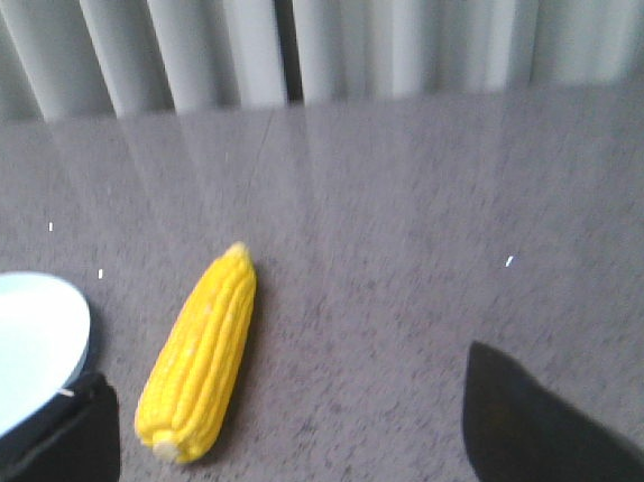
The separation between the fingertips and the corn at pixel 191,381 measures 20.9 cm.
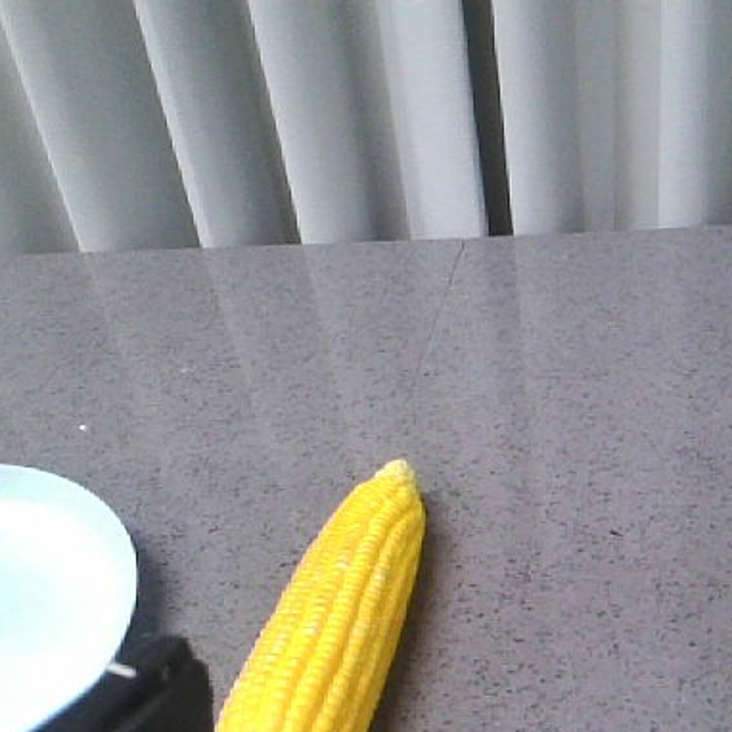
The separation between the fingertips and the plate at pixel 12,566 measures 41.3 cm.
